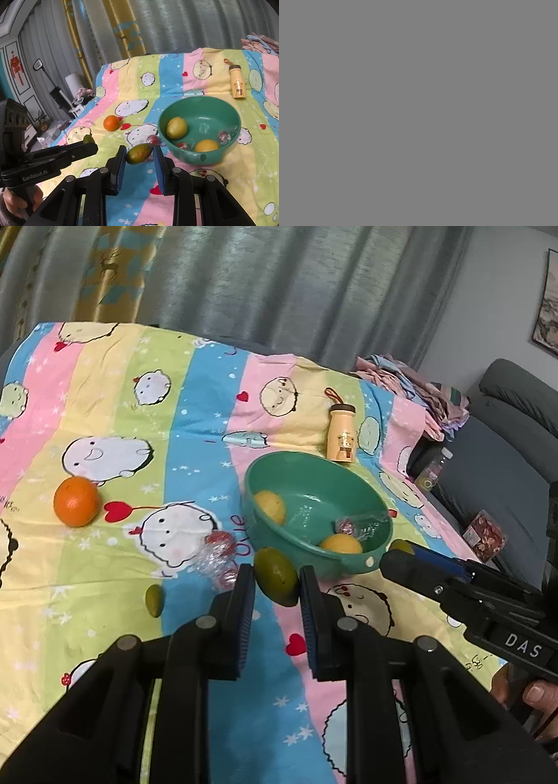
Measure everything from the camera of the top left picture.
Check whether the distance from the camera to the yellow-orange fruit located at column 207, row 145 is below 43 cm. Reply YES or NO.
YES.
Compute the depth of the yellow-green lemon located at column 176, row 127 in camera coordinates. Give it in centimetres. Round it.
Roughly 29 cm.
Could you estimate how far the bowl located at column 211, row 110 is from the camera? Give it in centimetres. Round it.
It's about 30 cm away.
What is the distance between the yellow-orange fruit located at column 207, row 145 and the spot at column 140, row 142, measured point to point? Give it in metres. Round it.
Straight line: 0.20 m.
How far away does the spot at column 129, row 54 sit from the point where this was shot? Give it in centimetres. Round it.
I'd say 94 cm.
